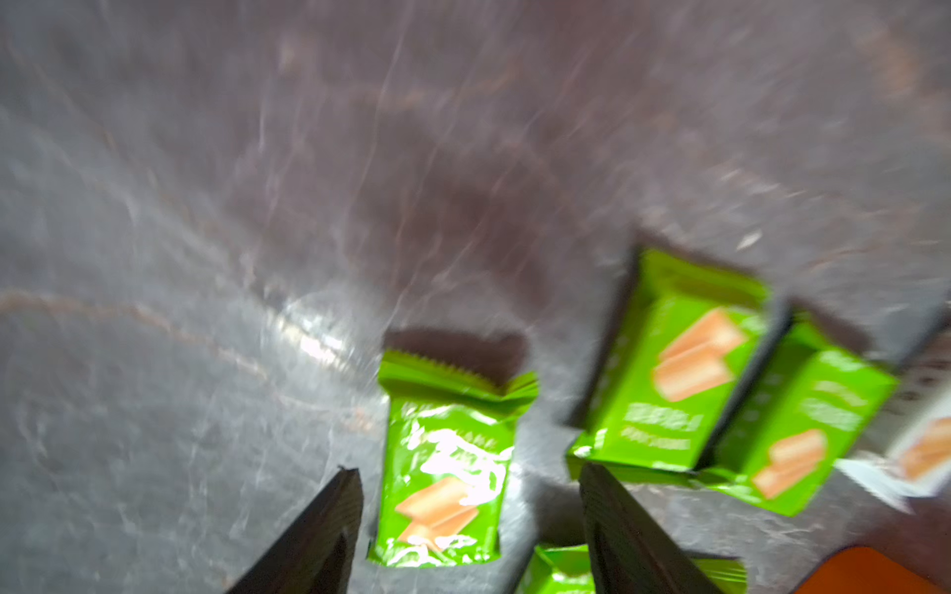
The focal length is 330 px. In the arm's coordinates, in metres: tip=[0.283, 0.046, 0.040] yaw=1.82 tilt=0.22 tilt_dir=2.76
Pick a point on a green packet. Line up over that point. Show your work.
Green packet: pixel (446, 463)
Where the gripper would land: (465, 439)
Offset right in the image ≈ -0.006 m
Offset up in the image ≈ -0.008 m
Image right, in the arm's axes = (cos(yaw), sin(yaw)) = (cos(1.82), sin(1.82)) = (-0.247, 0.969)
Image up, in the arm's axes = (-sin(yaw), cos(yaw)) = (-0.969, -0.247)
Move = offset right × image right + offset up × image up = -0.006 × (-0.247, 0.969) + (-0.008) × (-0.969, -0.247) = (0.009, -0.004) m
Target = tip + move = (0.283, 0.046) + (0.009, -0.004) = (0.292, 0.042) m
Length of the move = √(0.009² + (-0.004)²) = 0.010 m
Lined up before the move (within 0.02 m)? 0.010 < 0.02, so yes
